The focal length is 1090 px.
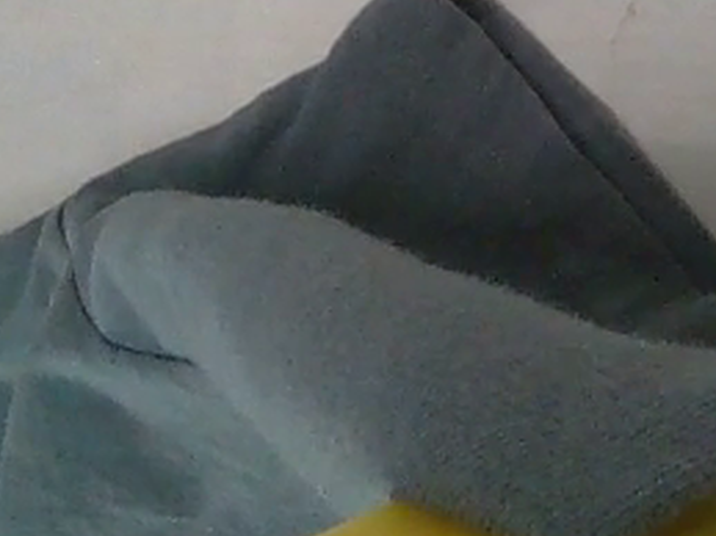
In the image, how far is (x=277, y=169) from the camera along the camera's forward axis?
23.4cm

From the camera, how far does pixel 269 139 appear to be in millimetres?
236

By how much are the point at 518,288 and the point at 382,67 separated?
0.172 feet

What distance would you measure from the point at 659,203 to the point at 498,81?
0.129 ft

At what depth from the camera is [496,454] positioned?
8.1 cm

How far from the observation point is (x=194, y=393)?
0.234 metres

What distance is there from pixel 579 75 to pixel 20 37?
149 mm

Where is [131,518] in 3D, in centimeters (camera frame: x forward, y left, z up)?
(25.6, 4.7, -5.3)

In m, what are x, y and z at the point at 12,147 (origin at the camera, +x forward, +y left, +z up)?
(0.292, 0.086, 0.031)

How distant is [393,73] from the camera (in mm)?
219

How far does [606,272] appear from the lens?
20.3 cm

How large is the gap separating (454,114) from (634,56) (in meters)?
0.037

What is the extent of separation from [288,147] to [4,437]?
10.4cm

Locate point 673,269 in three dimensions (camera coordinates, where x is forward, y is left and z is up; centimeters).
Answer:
(20.0, -5.9, -0.1)

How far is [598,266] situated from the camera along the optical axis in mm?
203

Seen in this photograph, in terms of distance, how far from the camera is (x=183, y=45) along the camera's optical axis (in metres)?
0.258

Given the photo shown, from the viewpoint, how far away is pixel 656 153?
0.662 feet

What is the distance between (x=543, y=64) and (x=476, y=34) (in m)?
0.015
